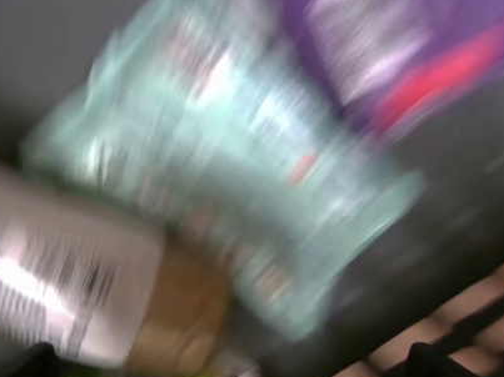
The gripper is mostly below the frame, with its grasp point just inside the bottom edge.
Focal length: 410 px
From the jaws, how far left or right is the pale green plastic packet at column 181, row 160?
1.6 cm to the left.
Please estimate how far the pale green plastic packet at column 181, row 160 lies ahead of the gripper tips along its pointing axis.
8.2 cm.
